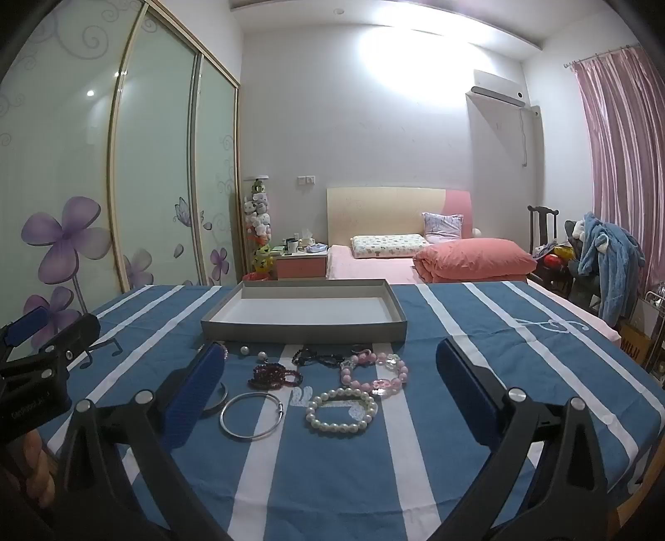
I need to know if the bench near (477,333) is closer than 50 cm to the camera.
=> yes
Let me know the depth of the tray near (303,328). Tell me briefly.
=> Close to 36 cm.
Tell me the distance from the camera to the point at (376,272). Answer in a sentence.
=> Its depth is about 165 cm.
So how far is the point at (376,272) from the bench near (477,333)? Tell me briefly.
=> Straight line: 130 cm.
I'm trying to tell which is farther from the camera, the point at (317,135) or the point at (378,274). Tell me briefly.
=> Looks like the point at (317,135).
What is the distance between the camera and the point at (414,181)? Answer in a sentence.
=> The depth is 230 cm.
